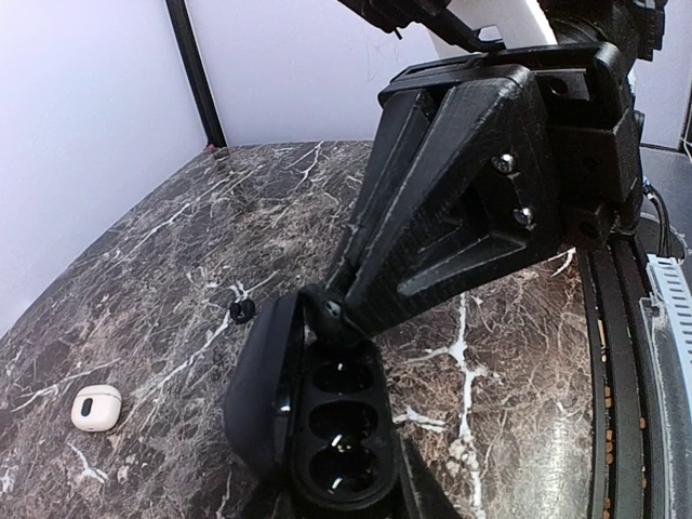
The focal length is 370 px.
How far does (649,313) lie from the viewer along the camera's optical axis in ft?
0.81

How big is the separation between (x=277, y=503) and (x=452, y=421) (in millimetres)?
208

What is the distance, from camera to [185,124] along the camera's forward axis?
76.0 cm

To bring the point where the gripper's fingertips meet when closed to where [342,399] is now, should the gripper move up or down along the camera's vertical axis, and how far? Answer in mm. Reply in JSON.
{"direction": "up", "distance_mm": 19}

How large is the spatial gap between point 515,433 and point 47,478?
0.39m

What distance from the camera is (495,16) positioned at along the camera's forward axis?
0.10 m

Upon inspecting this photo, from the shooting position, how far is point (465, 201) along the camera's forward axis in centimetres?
12.1

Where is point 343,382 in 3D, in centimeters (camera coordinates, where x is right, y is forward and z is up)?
(0.2, 10.4, -3.5)

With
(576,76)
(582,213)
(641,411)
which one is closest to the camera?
(576,76)

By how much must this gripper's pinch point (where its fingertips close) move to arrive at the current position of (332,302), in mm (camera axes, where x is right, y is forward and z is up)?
(-4, 14, 42)

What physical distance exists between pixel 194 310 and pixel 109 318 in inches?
4.81

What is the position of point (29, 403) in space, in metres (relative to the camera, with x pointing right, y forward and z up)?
(-0.343, 0.293, -0.159)

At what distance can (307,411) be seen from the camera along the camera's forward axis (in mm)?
85

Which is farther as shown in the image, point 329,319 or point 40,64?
point 40,64

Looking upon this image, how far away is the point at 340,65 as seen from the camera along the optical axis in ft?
2.10

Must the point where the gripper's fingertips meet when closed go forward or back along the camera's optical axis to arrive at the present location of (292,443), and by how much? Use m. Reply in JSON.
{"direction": "back", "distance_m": 0.018}

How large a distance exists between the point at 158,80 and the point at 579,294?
819 millimetres

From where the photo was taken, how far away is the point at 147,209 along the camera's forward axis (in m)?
0.60

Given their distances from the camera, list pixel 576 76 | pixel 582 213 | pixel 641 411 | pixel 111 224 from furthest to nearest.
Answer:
pixel 111 224 → pixel 641 411 → pixel 582 213 → pixel 576 76

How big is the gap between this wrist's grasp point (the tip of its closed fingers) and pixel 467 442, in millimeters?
166

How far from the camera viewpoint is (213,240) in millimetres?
470

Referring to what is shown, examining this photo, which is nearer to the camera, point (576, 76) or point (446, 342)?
point (576, 76)

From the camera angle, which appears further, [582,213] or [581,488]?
[581,488]

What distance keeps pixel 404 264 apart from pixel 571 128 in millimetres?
65

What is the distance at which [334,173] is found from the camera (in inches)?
21.87

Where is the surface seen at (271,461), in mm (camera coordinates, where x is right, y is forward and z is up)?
(-12, 62, -38)

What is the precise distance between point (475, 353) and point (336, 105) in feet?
1.92
